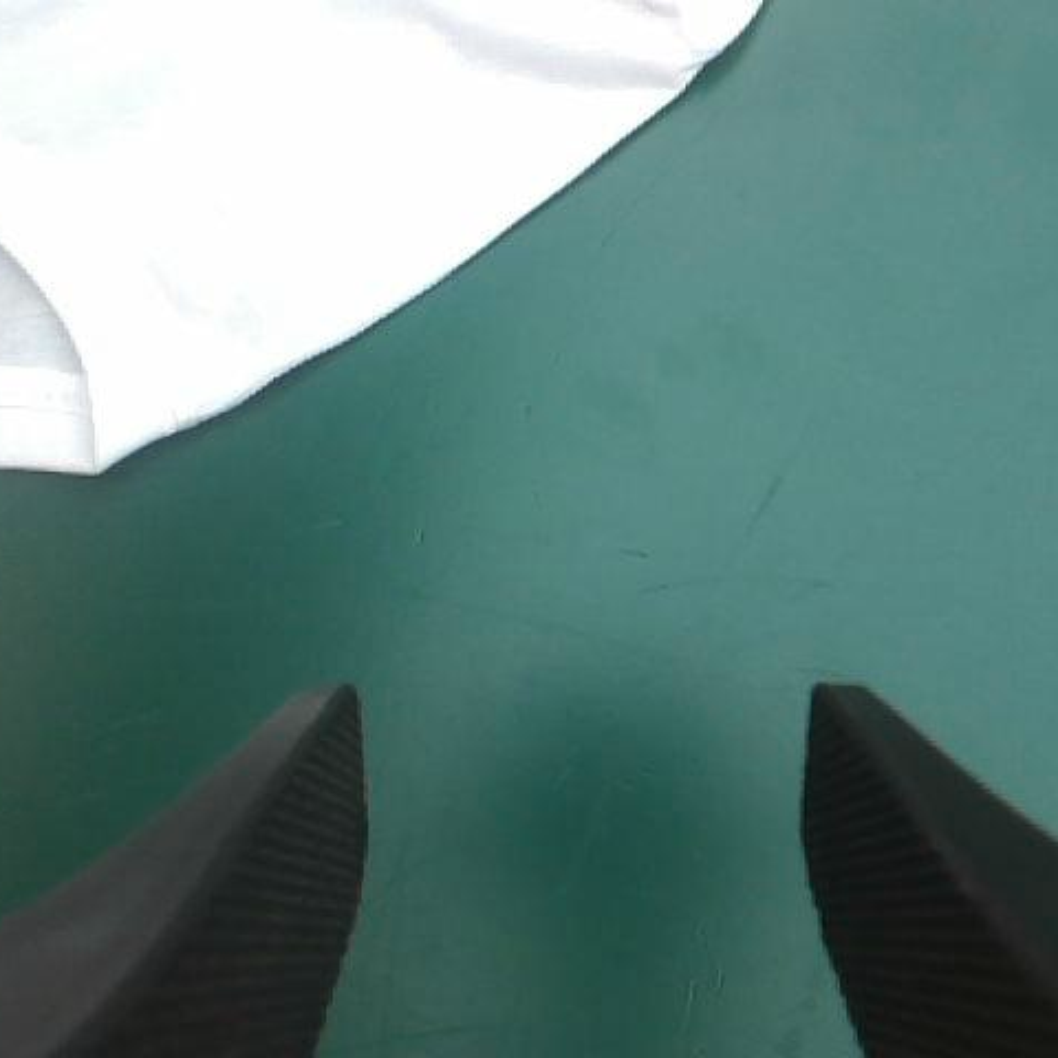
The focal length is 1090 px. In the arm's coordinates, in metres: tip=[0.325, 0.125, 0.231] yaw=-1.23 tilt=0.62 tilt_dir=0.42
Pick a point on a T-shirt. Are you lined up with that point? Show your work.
T-shirt: at (137, 203)
Going straight down, the gripper lands at: (601, 760)
Error right in the image ≈ -0.129 m
Error up in the image ≈ 0.148 m
Image right, in the arm's axes = (cos(yaw), sin(yaw)) = (cos(-1.23), sin(-1.23)) = (0.334, -0.942)
Image up, in the arm's axes = (-sin(yaw), cos(yaw)) = (0.942, 0.334)
Move = error right * image right + error up * image up = -0.129 * (0.334, -0.942) + 0.148 * (0.942, 0.334) = (0.096, 0.171) m
Target = tip + move = (0.325, 0.125) + (0.096, 0.171) = (0.421, 0.296) m
Distance to move = sqrt(0.096^2 + 0.171^2) = 0.196 m
Lined up (within 0.02 m)? 0.196 >= 0.02, so no
